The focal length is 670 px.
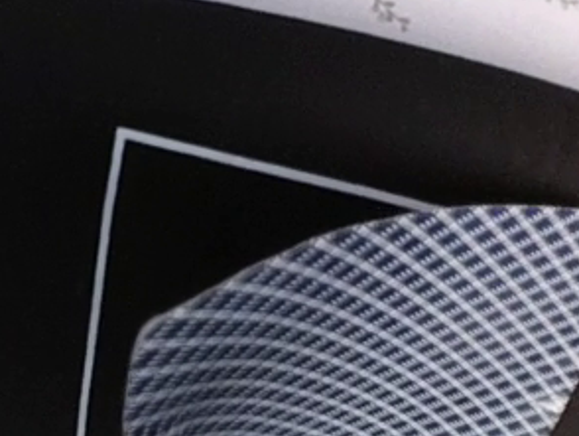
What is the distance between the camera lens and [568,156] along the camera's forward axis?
0.095 meters

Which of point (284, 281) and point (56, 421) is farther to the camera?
point (56, 421)

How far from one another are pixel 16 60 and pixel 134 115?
0.021m

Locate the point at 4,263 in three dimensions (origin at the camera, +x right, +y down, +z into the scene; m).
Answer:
(-0.049, 0.008, 0.109)

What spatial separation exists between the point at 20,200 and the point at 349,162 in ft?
0.178

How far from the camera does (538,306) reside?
95 mm

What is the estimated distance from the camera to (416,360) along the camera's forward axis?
0.098 meters

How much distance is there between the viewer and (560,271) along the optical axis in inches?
3.71

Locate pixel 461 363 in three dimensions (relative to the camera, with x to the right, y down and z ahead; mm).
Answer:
(26, 22, 98)

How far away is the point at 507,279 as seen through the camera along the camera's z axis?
0.308 ft

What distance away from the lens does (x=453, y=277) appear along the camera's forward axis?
0.094 metres

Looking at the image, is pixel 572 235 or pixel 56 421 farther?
pixel 56 421

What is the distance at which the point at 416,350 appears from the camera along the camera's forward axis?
0.097 metres

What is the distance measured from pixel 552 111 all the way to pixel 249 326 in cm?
5.5

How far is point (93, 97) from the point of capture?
99 millimetres

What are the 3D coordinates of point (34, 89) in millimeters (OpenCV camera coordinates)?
(-40, -20, 99)

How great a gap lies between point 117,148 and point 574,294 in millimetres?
74

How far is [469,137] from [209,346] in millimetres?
48

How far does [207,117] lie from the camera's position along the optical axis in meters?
0.098

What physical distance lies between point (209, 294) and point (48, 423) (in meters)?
0.052
